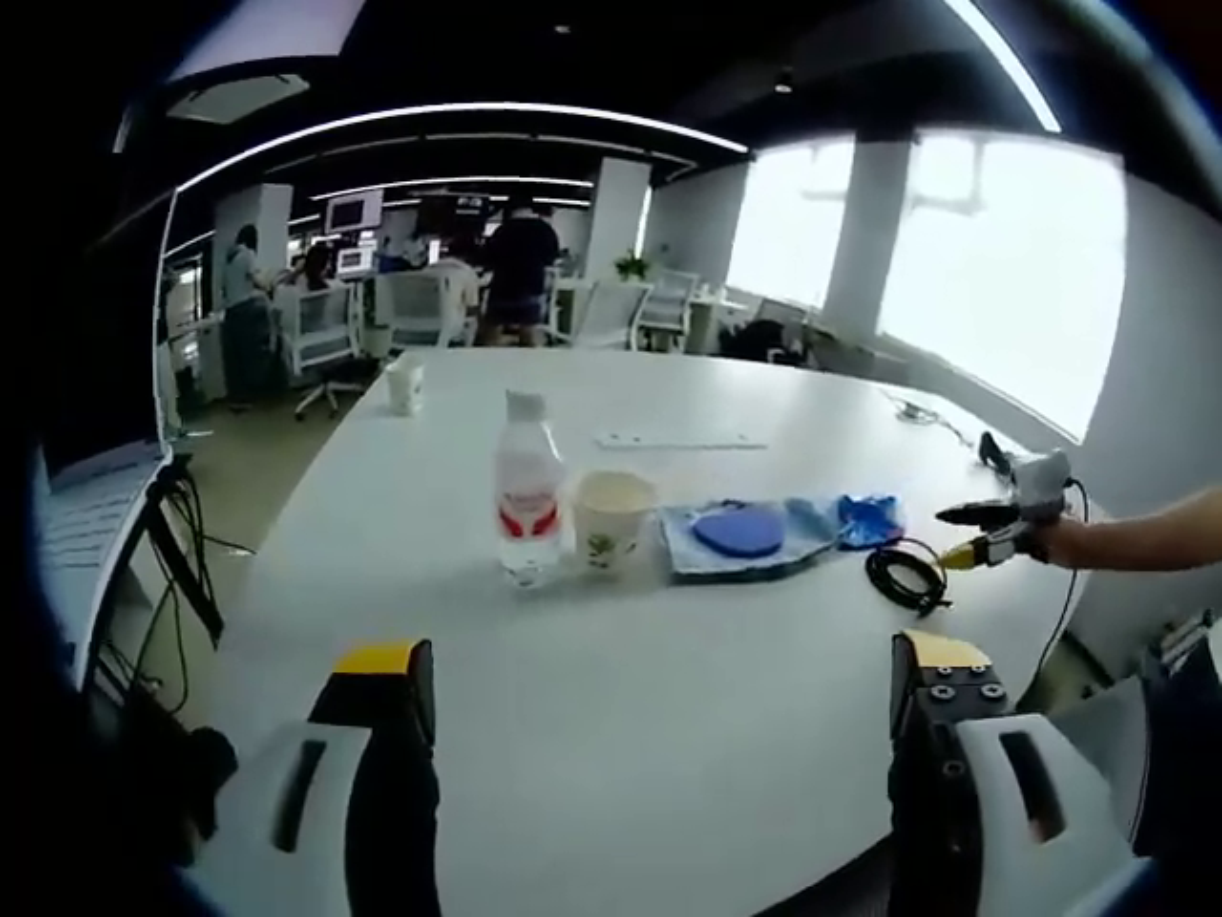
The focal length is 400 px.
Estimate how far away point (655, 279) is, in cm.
313.4
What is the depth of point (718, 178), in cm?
421.1
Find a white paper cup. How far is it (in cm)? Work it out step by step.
Location: (613, 518)
Edges: (583, 562), (627, 473)
Apparent size = √((627 − 583)² + (562 − 473)²) = 99 px
Real size ≈ 9.1 cm
Depth = focal length × real size / apparent size = 400 × 9.1 / 99 = 36.8 cm
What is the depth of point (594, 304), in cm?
207.5
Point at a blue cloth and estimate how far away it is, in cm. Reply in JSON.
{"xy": [863, 518], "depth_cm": 49.2}
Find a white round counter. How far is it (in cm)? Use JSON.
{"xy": [631, 765], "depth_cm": 21.3}
